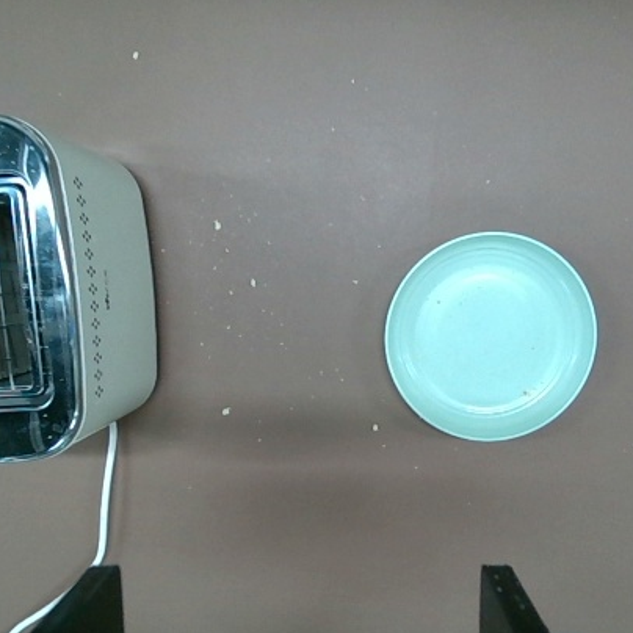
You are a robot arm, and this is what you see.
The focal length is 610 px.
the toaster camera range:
42 cm
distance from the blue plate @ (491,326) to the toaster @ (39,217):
40 cm
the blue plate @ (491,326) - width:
20 cm
